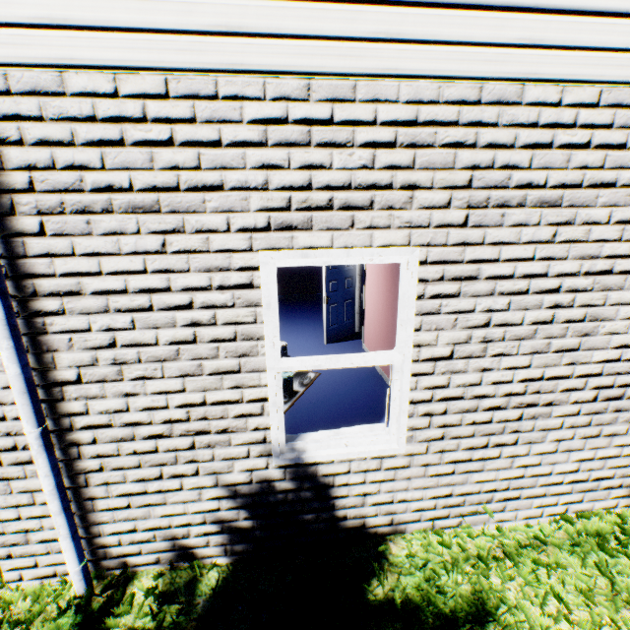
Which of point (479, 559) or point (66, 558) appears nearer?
point (66, 558)

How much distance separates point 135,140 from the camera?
5.68ft

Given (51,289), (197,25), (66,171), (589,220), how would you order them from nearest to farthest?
(197,25) < (66,171) < (51,289) < (589,220)

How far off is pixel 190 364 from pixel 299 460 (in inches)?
43.1

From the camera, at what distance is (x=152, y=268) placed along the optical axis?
6.30ft

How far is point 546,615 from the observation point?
7.10 feet

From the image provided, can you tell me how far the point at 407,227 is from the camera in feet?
6.64

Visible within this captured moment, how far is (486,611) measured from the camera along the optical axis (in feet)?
6.55

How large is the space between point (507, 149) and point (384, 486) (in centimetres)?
259

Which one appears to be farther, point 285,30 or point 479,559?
point 479,559

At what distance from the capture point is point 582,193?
2092 mm

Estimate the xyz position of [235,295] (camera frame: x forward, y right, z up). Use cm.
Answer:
(202, -51, 12)

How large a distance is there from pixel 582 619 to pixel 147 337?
3.44m

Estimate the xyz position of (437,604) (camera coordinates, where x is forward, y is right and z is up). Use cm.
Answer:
(206, 80, -190)

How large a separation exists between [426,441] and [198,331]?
1932 millimetres

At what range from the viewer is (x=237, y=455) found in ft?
7.70

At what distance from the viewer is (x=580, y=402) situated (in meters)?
2.57

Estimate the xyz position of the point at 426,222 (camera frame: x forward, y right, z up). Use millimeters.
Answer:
(2031, 720, 594)

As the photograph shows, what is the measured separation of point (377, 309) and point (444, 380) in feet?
12.0

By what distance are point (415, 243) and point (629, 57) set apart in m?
1.65

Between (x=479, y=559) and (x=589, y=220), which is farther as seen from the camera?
(x=479, y=559)

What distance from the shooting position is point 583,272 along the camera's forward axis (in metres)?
2.25

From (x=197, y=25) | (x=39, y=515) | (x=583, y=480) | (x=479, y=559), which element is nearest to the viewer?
(x=197, y=25)
